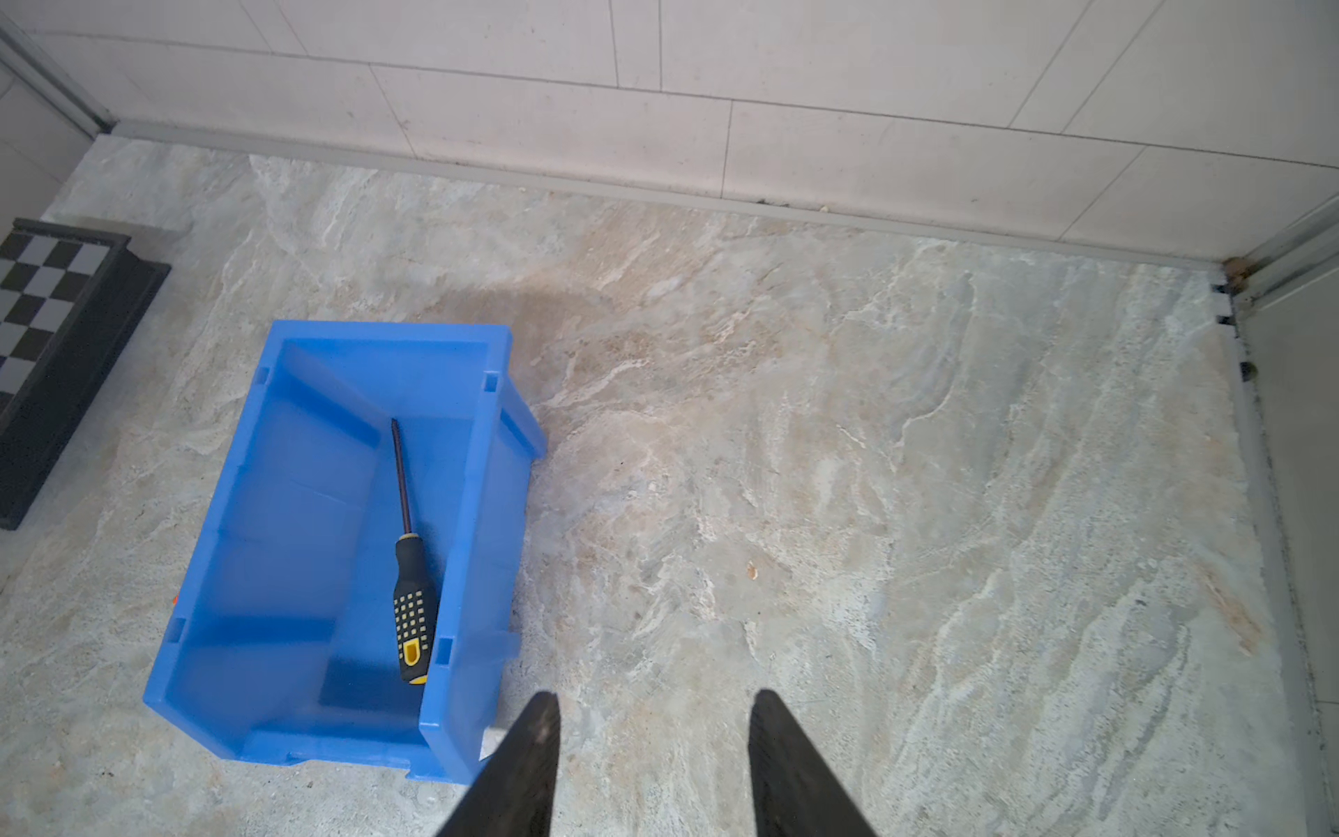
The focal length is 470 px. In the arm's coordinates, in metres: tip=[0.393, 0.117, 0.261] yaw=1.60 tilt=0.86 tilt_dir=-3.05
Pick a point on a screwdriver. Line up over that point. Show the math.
Screwdriver: pixel (415, 594)
Going straight down, the gripper lands at: (678, 663)
Gap right in the image ≈ -0.175 m
Gap up in the image ≈ 0.038 m
Image right, in the arm's axes = (cos(yaw), sin(yaw)) = (cos(1.60), sin(1.60)) = (-0.029, 1.000)
Image up, in the arm's axes = (-sin(yaw), cos(yaw)) = (-1.000, -0.029)
Move = gap right × image right + gap up × image up = -0.175 × (-0.029, 1.000) + 0.038 × (-1.000, -0.029) = (-0.033, -0.176) m
Target = tip + move = (0.393, 0.117) + (-0.033, -0.176) = (0.360, -0.059) m
Length of the move = √((-0.033)² + (-0.176)²) = 0.179 m
Lined up to begin with (within 0.02 m)? 0.179 ≥ 0.02, so no
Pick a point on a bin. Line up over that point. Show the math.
Bin: pixel (276, 681)
Going straight down, the gripper lands at: (678, 663)
Gap right in the image ≈ -0.247 m
Gap up in the image ≈ -0.012 m
Image right, in the arm's axes = (cos(yaw), sin(yaw)) = (cos(1.60), sin(1.60)) = (-0.029, 1.000)
Image up, in the arm's axes = (-sin(yaw), cos(yaw)) = (-1.000, -0.029)
Move = gap right × image right + gap up × image up = -0.247 × (-0.029, 1.000) + (-0.012) × (-1.000, -0.029) = (0.019, -0.247) m
Target = tip + move = (0.393, 0.117) + (0.019, -0.247) = (0.412, -0.130) m
Length of the move = √(0.019² + (-0.247)²) = 0.248 m
Lined up to begin with (within 0.02 m)? 0.248 ≥ 0.02, so no
